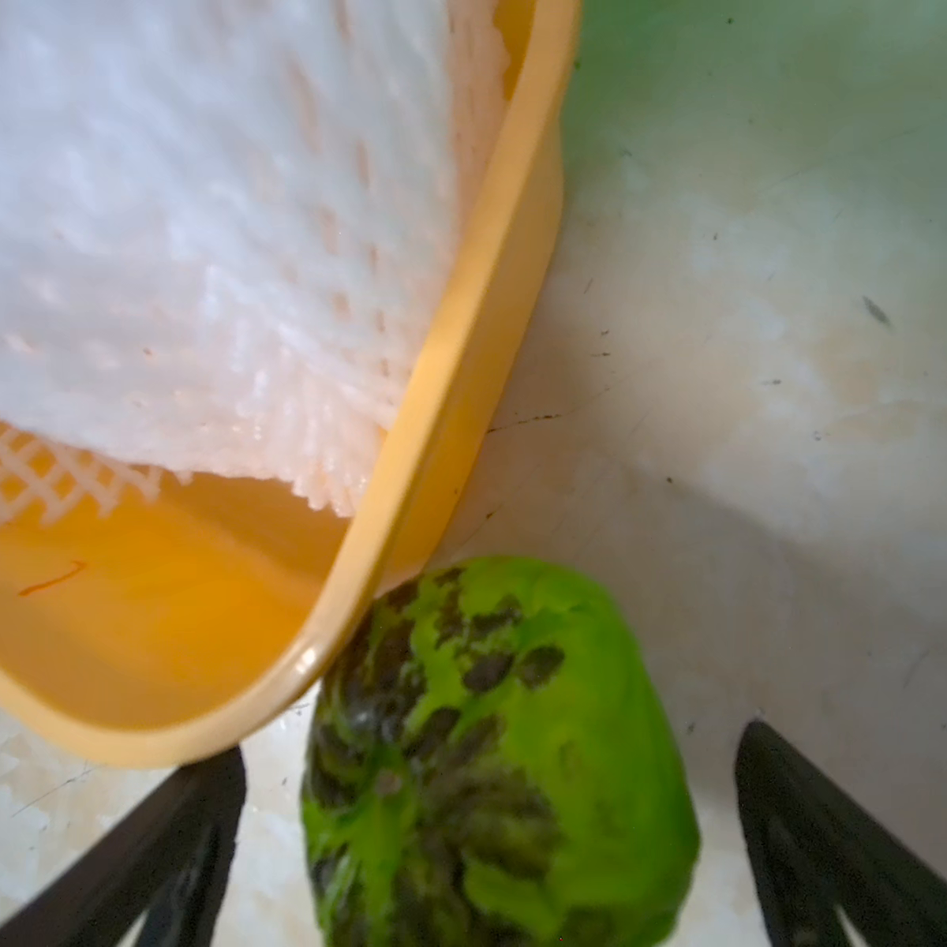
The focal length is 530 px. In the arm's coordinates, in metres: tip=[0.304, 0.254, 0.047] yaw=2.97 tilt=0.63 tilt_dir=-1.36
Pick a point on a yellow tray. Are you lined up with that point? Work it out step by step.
Yellow tray: pixel (145, 629)
Going straight down, the gripper lands at: (483, 768)
Error right in the image ≈ -0.072 m
Error up in the image ≈ 0.019 m
Image right, in the arm's axes = (cos(yaw), sin(yaw)) = (cos(2.97), sin(2.97)) = (-0.985, 0.171)
Image up, in the arm's axes = (-sin(yaw), cos(yaw)) = (-0.171, -0.985)
Move = error right * image right + error up * image up = -0.072 * (-0.985, 0.171) + 0.019 * (-0.171, -0.985) = (0.068, -0.031) m
New position = tip + move = (0.304, 0.254) + (0.068, -0.031) = (0.372, 0.223) m
Length of the move = sqrt(0.068^2 + (-0.031)^2) = 0.075 m
Lined up (within 0.02 m)? 0.075 >= 0.02, so no
